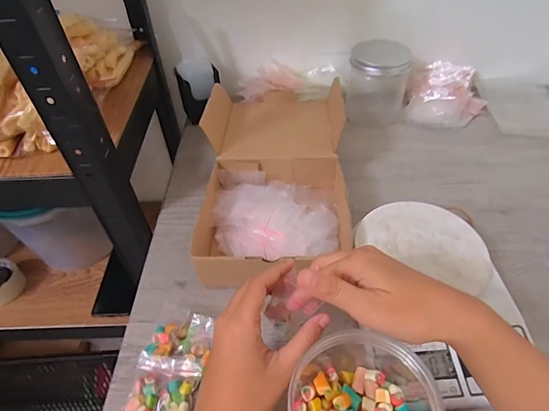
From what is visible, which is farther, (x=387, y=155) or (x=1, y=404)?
(x=1, y=404)

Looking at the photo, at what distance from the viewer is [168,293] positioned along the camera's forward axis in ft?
1.390

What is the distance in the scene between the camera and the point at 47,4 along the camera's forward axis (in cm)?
33.1

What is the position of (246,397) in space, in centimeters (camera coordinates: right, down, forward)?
(-2.0, 13.5, 26.9)

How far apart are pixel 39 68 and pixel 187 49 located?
333 millimetres

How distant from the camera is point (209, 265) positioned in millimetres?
388

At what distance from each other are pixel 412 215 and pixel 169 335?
11.46 inches

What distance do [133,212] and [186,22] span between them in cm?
32.5

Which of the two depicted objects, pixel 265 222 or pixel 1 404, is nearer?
pixel 265 222

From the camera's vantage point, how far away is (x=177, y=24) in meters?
0.615

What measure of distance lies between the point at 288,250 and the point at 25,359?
0.930m

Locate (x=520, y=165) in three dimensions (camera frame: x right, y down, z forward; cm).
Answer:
(34.7, -5.6, 54.1)

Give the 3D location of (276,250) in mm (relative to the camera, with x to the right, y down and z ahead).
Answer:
(2, 50, 433)

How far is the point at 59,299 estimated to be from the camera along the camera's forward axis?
2.494 ft

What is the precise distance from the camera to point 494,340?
0.241 m

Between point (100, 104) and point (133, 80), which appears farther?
point (133, 80)

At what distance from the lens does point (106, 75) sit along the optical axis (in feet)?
1.803

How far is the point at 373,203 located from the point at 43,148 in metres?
0.418

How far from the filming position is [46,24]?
33.1cm

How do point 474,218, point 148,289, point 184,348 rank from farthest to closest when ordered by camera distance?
point 474,218
point 148,289
point 184,348

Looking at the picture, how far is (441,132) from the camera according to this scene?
606 mm

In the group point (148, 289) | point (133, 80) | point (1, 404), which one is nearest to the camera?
point (148, 289)

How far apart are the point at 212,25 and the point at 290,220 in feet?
1.230
